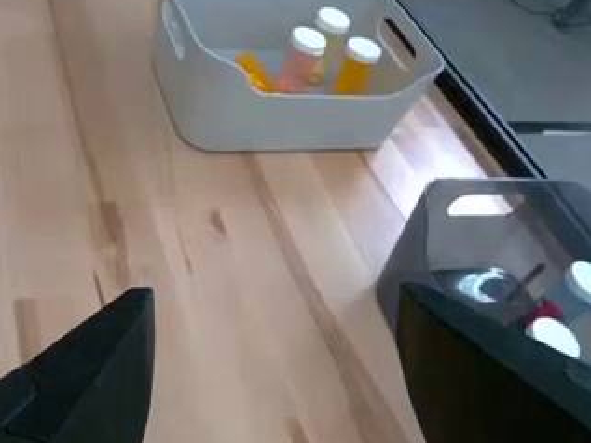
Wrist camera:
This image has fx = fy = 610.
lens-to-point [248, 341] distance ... 33.2cm.
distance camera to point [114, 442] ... 7.8cm.
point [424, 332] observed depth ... 9.7cm.
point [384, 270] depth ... 37.9cm.
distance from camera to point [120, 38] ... 47.6cm.
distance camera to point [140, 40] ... 48.4cm.
